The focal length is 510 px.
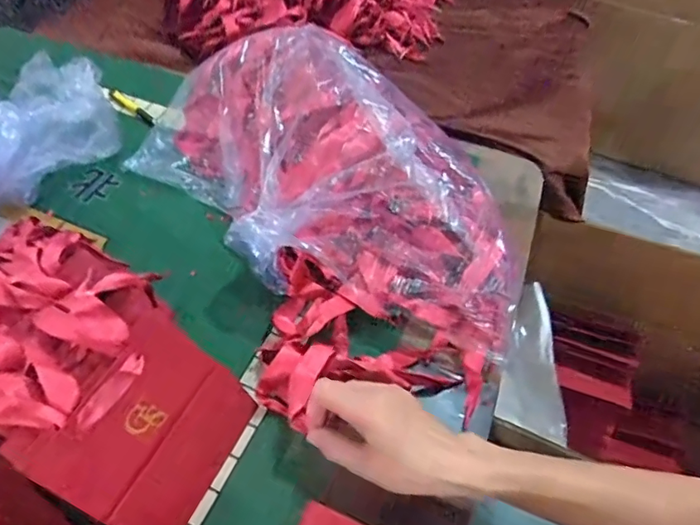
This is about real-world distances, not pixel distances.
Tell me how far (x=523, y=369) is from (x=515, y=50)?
23.46 inches

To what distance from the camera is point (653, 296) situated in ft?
2.496

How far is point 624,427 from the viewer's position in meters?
0.846

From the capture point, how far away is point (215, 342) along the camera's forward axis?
0.564 m

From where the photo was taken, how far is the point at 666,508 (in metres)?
0.345

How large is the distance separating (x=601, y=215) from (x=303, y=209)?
1.105m

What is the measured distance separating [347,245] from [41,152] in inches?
14.72

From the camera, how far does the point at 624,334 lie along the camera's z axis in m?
0.791

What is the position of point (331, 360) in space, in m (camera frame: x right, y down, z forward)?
(-0.017, 0.090, 0.467)

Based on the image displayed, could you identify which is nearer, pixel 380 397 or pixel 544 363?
pixel 380 397

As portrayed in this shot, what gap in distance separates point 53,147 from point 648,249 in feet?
2.615

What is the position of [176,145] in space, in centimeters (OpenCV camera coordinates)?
(-22.4, -15.2, 65.7)

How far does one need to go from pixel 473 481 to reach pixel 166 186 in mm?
502

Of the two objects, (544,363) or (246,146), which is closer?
(246,146)

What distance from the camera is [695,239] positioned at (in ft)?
4.210

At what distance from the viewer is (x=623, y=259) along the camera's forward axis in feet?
2.443

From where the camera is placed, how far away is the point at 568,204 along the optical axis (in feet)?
2.357

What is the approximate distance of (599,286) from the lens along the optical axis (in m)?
0.773

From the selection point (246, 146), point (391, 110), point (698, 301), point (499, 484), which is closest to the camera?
point (499, 484)

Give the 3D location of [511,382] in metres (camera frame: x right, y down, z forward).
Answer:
(0.244, 0.182, 0.766)

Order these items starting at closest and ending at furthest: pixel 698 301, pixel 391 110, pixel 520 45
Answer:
pixel 391 110 < pixel 698 301 < pixel 520 45

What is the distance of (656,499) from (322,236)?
1.182 feet

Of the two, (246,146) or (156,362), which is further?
(246,146)
